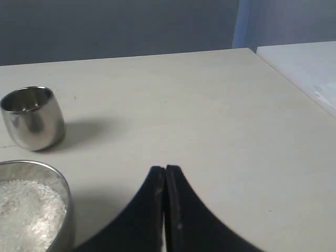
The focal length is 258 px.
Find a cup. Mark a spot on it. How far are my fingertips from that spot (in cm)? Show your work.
Where the fingertips would meet: pixel (166, 184), depth: about 12.0 cm
Cup: pixel (33, 118), depth: about 34.0 cm
Ahead = object depth - fingertip depth = 34.0 - 12.0 = 22.0 cm
Right of the fingertips: about -17.4 cm
Down from the fingertips: about -2.8 cm
Total distance = sqrt(ahead^2 + right^2 + down^2) = sqrt(22.0^2 + (-17.4)^2 + (-2.8)^2) = 28.2 cm
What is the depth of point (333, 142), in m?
0.391
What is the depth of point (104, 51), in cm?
88.8
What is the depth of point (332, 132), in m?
0.409
